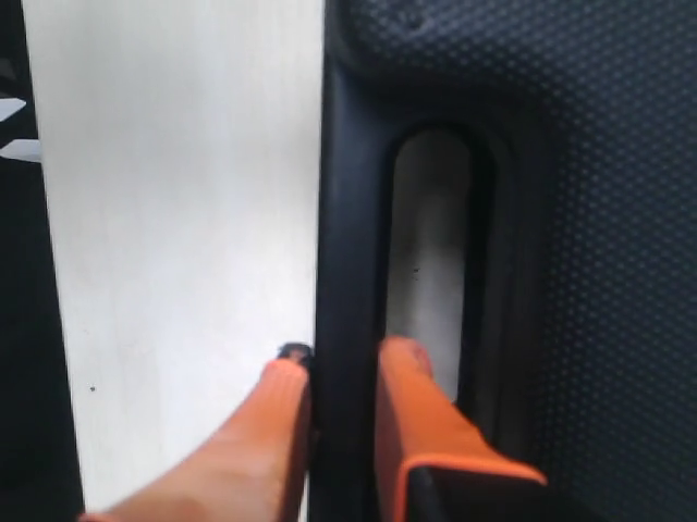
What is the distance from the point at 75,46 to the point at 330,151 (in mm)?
154

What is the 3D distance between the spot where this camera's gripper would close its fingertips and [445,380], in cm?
8.1

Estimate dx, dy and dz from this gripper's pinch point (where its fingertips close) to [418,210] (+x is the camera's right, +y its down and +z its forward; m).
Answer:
(0.025, -0.042, 0.065)

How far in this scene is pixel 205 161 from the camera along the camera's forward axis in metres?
0.203

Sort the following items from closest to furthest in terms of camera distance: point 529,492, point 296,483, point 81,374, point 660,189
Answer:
point 529,492 → point 296,483 → point 660,189 → point 81,374

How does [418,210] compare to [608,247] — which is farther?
[418,210]

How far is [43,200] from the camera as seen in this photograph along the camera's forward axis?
22.4 cm

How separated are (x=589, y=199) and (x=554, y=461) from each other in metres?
0.057

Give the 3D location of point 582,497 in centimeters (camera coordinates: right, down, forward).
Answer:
(5.1, 5.6, 11.8)

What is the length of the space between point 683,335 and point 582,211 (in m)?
0.034

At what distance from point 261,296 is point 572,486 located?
12.4cm

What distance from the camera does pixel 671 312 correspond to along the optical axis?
0.112 meters

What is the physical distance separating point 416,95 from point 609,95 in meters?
0.037

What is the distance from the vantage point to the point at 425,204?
0.184m

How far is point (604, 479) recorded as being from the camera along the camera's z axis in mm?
117

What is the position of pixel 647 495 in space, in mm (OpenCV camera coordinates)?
(65, 56, 117)

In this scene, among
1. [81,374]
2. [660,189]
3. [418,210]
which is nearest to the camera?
[660,189]

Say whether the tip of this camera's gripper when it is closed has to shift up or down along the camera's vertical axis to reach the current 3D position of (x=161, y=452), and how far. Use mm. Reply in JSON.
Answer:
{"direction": "down", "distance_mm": 58}

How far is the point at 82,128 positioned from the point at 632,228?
0.198 m

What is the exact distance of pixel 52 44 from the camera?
8.37 inches

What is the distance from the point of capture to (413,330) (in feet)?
0.627

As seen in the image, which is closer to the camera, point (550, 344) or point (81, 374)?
point (550, 344)

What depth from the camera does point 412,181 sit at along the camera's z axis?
18.4cm

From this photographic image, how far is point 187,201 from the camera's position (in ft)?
0.681

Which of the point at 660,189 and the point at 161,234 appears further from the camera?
the point at 161,234

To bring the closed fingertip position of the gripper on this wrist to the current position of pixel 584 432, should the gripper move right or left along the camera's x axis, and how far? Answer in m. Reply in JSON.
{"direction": "right", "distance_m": 0.051}

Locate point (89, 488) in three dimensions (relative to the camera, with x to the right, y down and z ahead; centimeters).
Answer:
(-11.3, 11.0, 23.9)
